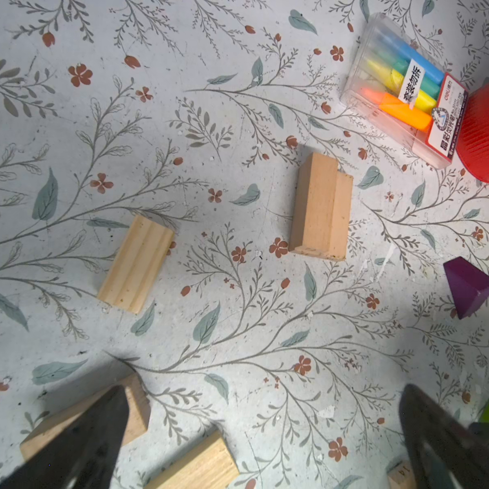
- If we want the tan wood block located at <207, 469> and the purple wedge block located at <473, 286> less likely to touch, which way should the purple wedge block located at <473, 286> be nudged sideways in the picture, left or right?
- Right
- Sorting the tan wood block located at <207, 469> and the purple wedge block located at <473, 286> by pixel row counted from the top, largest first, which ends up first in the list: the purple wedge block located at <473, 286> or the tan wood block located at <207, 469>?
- The tan wood block
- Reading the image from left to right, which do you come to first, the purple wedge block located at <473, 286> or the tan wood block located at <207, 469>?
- The tan wood block
